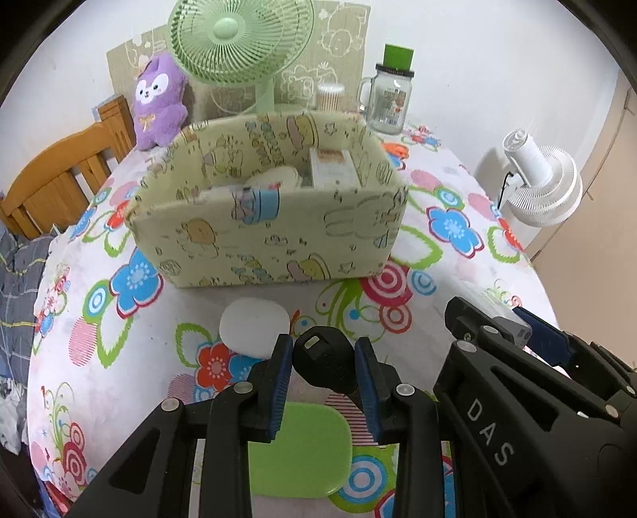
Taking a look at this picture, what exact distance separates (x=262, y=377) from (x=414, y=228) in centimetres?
23.4

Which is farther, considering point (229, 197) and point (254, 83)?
point (254, 83)

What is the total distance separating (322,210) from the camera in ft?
0.460

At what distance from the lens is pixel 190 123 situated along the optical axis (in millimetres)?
433

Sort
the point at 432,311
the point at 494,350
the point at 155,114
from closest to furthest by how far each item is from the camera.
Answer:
the point at 494,350, the point at 432,311, the point at 155,114

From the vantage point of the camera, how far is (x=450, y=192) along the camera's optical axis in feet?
1.013

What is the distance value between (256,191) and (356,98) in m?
0.503

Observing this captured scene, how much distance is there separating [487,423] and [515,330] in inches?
3.48

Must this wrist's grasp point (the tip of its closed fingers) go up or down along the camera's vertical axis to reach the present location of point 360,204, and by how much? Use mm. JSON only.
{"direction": "up", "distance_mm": 79}

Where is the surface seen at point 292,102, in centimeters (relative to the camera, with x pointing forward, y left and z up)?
(44.7, 6.7, 39.9)

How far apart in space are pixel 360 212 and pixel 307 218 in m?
0.032

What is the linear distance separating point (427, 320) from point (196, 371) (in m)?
0.199

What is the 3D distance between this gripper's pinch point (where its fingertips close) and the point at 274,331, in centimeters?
5.5

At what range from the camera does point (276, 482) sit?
0.120m

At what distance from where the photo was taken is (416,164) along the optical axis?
1.123ft

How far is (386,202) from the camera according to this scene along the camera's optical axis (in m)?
0.141

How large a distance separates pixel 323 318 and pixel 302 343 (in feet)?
0.252

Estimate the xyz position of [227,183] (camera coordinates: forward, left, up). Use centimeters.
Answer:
(26.5, 11.4, 11.5)

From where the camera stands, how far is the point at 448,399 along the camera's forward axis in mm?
61

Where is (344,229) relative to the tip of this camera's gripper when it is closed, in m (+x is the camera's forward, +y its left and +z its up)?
(0.026, -0.015, 0.067)

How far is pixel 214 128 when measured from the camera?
208 mm

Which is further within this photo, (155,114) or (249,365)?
(155,114)

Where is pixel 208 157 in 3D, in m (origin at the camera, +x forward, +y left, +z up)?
(0.234, 0.129, 0.138)

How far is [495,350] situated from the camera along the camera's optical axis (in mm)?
67

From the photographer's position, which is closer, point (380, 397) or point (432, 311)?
point (380, 397)

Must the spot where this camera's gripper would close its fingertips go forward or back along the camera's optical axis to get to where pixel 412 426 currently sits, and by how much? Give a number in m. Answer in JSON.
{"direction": "back", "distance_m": 0.073}

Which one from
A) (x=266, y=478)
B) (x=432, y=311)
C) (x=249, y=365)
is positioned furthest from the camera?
(x=432, y=311)
